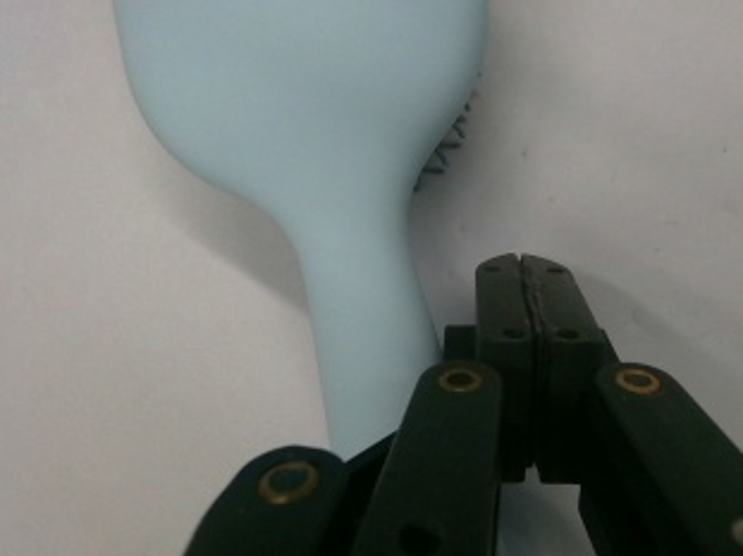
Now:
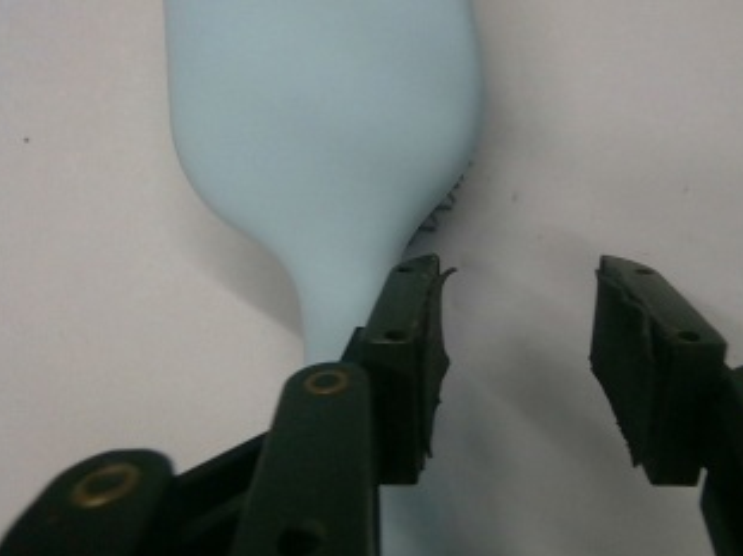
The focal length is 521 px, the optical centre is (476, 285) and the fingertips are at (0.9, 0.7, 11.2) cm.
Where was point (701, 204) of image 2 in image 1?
[739, 165]
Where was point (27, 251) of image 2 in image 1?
out of view
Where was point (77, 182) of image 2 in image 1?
[44, 122]
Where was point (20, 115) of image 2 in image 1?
out of view
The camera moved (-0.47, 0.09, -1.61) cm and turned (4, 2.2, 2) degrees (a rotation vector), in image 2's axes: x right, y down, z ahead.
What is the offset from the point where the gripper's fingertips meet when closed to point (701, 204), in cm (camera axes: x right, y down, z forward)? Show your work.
Same point in image 1: (739, 165)
Lens distortion: small
Without the rotation = (739, 165) rotated by (-4, -2.2, -2) degrees = (707, 196)
Disparity in y = 196 − 204 = -8 px, too small to triangulate
Estimated depth ≈ 13.8 cm
Right of the camera = (x − centre x) × depth ÷ focal length = (701 − 476) × 13.8 ÷ 521 = 6.0 cm
Down from the camera = (y − centre y) × depth ÷ focal length = (204 − 285) × 13.8 ÷ 521 = -2.1 cm
From the fingertips = (right, down, depth) − fingertips = (6.0, -2.1, 13.8) − (0.9, 0.7, 11.2) = (5.1, -2.8, 2.6) cm
Between the fingers? no
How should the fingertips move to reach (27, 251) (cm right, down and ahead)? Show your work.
Same point in image 1: out of view, so can't triangulate
Estimated depth ≈ 14.8 cm
Right of the camera = (x − centre x) × depth ÷ focal length = (27 − 476) × 14.8 ÷ 521 = -12.8 cm
Down from the camera = (y − centre y) × depth ÷ focal length = (251 − 285) × 14.8 ÷ 521 = -1.0 cm
From the fingertips = (right, down, depth) − fingertips = (-12.8, -1.0, 14.8) − (0.9, 0.7, 11.2) = (-13.7, -1.7, 3.6) cm
Between the fingers? no
